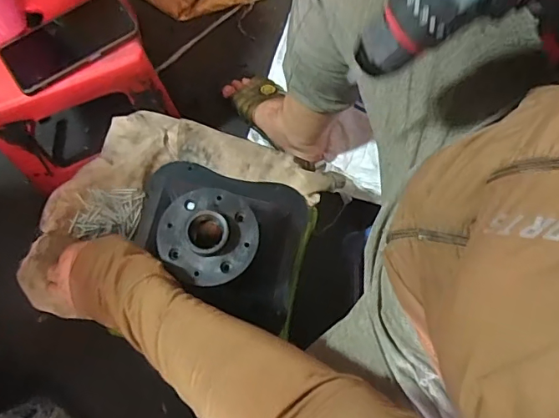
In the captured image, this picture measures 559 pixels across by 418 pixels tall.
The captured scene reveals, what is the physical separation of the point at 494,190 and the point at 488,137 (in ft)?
0.40

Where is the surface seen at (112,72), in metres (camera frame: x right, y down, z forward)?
(-0.216, -0.177, 0.639)

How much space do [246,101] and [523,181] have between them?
26.05 inches

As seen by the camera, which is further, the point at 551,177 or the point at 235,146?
the point at 235,146

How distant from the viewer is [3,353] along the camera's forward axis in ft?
2.47

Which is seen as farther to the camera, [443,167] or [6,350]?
[6,350]

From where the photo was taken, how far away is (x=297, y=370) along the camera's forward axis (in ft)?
1.10

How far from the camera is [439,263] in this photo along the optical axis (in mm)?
325

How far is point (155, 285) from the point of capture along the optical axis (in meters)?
0.42

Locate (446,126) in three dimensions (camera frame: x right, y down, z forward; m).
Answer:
(0.153, -0.076, 0.452)

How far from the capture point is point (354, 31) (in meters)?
0.48

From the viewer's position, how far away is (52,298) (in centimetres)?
51.5

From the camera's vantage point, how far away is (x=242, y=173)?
0.57 metres

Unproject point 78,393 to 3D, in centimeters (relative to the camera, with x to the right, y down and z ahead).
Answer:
(-31.9, 29.4, 77.6)

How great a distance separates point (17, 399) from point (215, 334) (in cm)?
54.1

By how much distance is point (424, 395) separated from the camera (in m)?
0.36

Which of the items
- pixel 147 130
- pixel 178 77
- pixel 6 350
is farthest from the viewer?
pixel 178 77

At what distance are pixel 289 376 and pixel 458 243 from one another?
14.3 centimetres

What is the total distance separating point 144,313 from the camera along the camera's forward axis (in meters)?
0.40

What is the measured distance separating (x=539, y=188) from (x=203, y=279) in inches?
12.57

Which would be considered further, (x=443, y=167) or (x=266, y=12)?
(x=266, y=12)

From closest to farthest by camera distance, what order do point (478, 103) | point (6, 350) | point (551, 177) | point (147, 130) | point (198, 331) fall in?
point (551, 177)
point (198, 331)
point (478, 103)
point (147, 130)
point (6, 350)

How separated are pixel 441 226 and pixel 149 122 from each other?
1.270 ft
